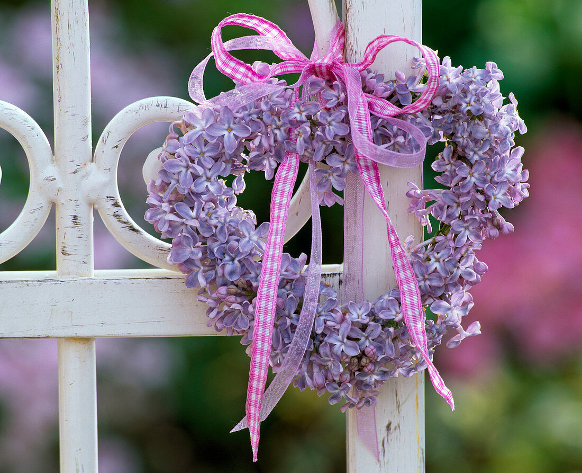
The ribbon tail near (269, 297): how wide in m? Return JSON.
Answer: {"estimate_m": 0.008}
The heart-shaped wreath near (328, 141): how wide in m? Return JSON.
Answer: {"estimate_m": 0.169}
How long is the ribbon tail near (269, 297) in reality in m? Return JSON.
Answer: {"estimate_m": 0.134}
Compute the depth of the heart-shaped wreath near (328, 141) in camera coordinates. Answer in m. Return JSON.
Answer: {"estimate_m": 0.385}
